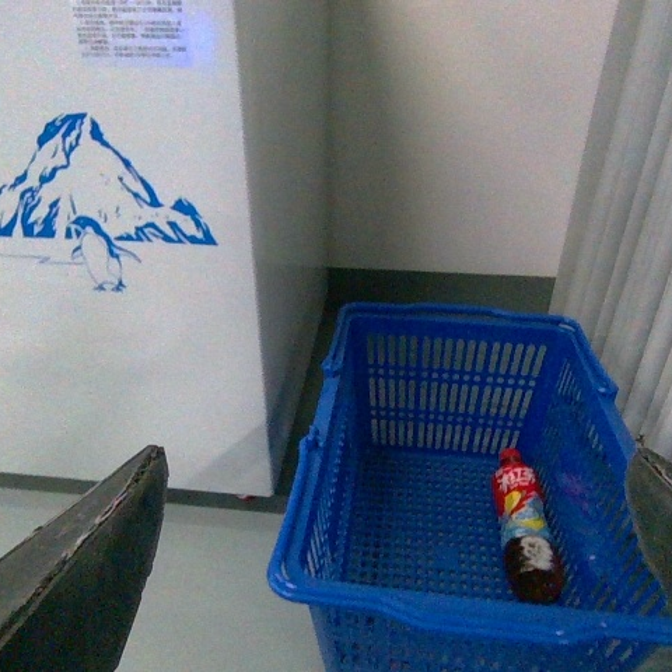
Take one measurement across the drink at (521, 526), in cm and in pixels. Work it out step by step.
Real span ≈ 5.8 cm
Endpoints: (500, 531), (546, 522)
Apparent span = sqrt((546 - 500)^2 + (531 - 522)^2) = 47 px
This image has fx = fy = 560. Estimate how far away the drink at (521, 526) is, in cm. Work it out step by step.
Depth = focal length * real span / apparent span = 560 * 5.8 / 47 = 69.1 cm
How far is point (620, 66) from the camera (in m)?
0.774
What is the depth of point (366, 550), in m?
0.721
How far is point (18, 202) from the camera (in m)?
0.535
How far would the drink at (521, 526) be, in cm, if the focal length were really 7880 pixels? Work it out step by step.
Depth = focal length * real span / apparent span = 7880 * 5.8 / 47 = 972.4 cm
